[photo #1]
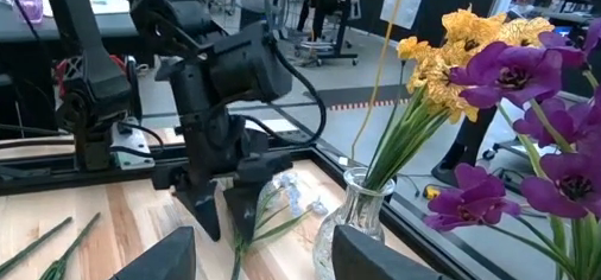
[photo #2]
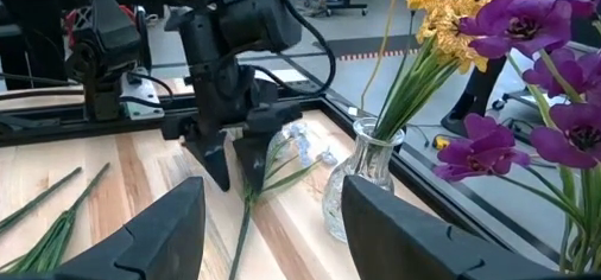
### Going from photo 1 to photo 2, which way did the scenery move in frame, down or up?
Up.

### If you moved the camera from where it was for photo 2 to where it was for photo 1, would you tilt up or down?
Up.

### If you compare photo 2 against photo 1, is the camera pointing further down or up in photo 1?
Up.

